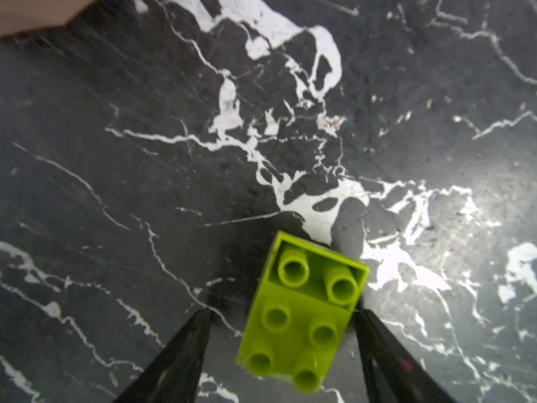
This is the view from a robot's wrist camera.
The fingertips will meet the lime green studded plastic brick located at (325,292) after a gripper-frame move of 1.4 centimeters right, 2.5 centimeters up and 0.7 centimeters back.
